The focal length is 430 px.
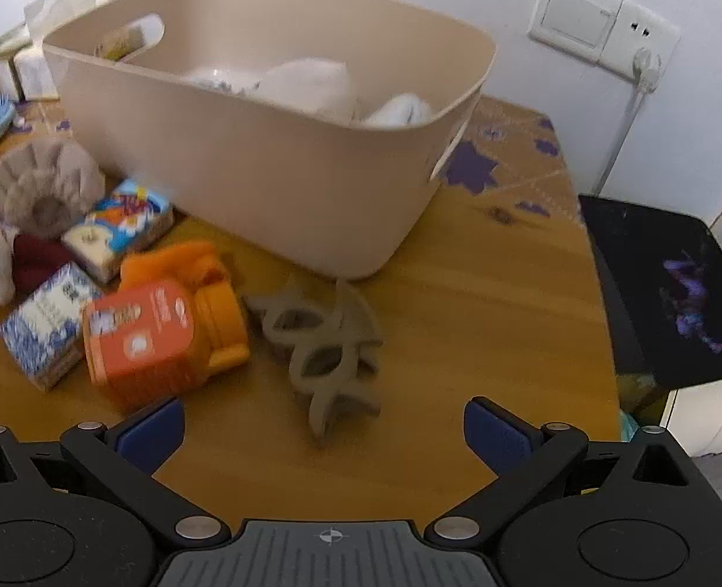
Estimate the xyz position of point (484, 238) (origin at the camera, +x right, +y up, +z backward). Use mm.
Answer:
(84, 37, -281)

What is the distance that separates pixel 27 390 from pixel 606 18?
53.2 cm

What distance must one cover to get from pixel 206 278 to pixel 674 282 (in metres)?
0.442

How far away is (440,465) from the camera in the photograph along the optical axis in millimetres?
193

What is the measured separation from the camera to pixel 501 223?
11.51 inches

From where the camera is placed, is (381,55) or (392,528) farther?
(381,55)

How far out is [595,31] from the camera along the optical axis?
0.308 metres

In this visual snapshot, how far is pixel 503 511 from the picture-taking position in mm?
61

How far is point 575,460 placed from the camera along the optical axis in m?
0.076

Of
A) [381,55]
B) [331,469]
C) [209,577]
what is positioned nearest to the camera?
[209,577]

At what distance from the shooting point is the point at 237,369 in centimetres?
21.1

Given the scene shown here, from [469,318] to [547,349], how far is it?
0.052 metres

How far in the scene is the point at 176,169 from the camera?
0.737 feet

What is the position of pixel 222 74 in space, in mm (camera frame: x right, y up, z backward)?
(-121, 198, -337)

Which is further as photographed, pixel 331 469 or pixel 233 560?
pixel 331 469

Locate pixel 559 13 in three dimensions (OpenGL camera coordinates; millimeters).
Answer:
(197, 265, -315)

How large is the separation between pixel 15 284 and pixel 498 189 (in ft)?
1.148

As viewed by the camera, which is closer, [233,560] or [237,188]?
[233,560]

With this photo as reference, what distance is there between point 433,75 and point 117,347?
0.883 ft

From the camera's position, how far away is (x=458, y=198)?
302mm

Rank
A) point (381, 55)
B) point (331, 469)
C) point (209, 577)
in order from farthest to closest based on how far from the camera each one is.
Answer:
point (381, 55), point (331, 469), point (209, 577)

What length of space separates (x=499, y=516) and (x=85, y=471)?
0.244 ft

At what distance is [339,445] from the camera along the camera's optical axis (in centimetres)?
19.5
